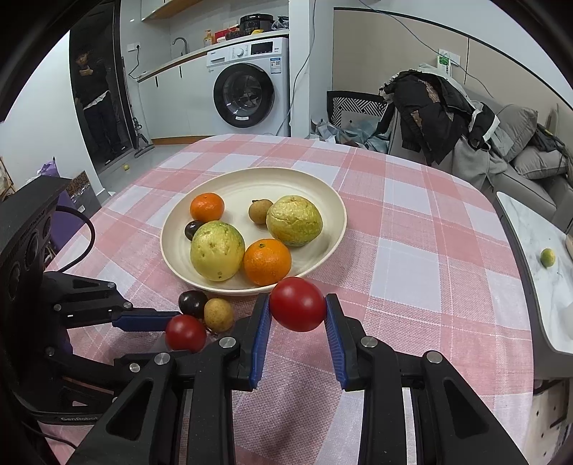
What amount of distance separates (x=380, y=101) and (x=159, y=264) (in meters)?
1.749

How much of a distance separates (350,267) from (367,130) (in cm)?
160.3

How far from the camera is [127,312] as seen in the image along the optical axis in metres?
0.120

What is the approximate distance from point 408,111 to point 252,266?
947mm

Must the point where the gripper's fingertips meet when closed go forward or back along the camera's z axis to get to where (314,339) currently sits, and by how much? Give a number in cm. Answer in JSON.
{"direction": "forward", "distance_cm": 2.5}

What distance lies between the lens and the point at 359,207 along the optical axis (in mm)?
264

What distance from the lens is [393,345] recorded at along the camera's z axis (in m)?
0.146

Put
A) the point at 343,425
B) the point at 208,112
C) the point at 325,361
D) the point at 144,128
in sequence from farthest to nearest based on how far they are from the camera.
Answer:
the point at 144,128 > the point at 208,112 > the point at 325,361 > the point at 343,425

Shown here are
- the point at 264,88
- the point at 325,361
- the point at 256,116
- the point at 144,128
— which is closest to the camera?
the point at 325,361

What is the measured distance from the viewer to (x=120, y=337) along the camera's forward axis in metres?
0.143

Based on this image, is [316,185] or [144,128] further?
[144,128]

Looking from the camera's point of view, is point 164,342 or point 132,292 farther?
point 132,292

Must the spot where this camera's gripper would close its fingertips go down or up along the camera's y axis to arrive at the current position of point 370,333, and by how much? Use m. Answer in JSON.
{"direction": "down", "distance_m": 0.030}

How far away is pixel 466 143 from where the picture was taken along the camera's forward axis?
2.332 ft

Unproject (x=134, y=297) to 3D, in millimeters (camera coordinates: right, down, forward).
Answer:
(-166, 50, 175)

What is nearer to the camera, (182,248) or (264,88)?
(182,248)

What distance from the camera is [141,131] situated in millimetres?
1703

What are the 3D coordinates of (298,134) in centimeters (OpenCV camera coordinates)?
(1.2, -72.8, 127.7)

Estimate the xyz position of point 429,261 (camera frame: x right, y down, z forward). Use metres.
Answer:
(0.140, 0.015, 0.202)

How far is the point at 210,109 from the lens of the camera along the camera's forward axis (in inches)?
54.49

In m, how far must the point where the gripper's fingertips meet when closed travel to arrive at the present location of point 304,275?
0.037

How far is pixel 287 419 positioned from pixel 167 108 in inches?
91.24

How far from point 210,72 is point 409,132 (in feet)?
4.359

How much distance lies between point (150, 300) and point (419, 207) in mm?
341

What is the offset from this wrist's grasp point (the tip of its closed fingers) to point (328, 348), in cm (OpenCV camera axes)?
(2.2, 3.8, 1.9)

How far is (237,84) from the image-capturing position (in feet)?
3.879

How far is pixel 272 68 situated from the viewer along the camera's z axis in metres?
0.967
